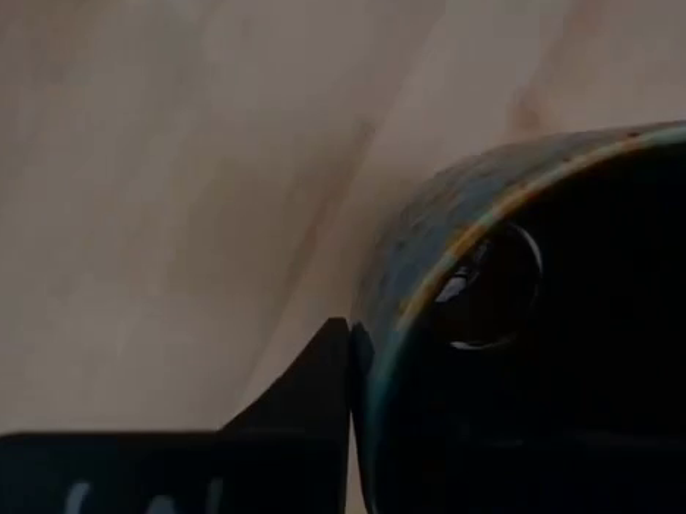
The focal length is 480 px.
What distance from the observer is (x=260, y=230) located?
17.3 cm

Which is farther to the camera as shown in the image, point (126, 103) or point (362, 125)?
point (362, 125)

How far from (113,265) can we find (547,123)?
17.9cm

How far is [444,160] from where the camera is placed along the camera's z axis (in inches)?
7.48

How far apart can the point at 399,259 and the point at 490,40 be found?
0.136 meters

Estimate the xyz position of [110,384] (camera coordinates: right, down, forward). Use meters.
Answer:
(-0.083, 0.046, 0.167)

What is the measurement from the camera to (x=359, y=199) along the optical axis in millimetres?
181

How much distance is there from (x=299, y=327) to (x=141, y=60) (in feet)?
0.355

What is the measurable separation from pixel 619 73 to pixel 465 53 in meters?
0.075

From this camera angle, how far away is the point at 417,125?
0.602ft

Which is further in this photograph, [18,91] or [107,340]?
[107,340]

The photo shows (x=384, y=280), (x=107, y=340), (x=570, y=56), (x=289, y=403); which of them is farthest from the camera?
(x=570, y=56)

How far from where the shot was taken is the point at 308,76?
0.553 feet

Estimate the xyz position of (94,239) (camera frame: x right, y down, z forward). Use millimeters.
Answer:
(-84, -6, 157)

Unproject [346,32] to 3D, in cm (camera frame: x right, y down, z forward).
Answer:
(0.1, -8.0, 16.9)

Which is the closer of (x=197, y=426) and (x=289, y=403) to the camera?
(x=289, y=403)

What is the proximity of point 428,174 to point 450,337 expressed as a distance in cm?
6.4

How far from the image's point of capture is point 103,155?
6.05 inches

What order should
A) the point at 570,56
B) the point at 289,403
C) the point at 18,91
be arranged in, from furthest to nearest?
1. the point at 570,56
2. the point at 18,91
3. the point at 289,403

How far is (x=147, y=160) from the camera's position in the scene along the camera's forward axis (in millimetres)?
158

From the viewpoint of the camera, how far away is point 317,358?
0.268 feet

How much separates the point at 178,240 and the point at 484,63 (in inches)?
5.32

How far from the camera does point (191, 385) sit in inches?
6.92
